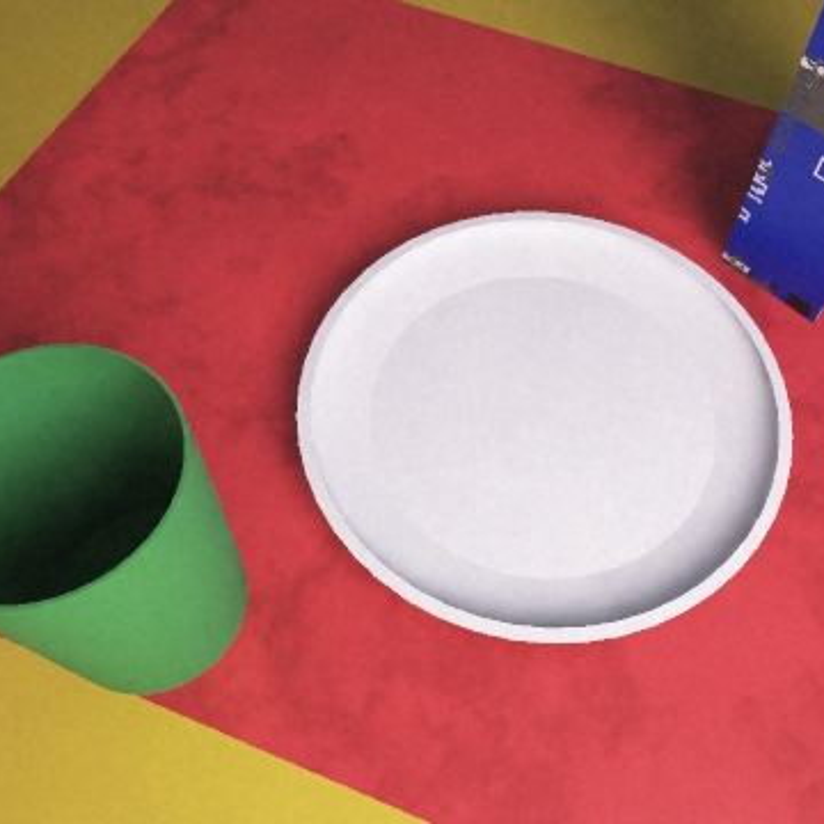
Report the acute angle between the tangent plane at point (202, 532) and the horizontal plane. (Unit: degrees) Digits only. 88
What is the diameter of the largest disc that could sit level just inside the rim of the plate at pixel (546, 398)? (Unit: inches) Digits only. 6
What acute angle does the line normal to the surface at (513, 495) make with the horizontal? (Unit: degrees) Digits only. 90
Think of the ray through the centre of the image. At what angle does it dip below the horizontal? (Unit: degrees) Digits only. 60
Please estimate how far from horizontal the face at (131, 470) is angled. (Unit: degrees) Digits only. 87
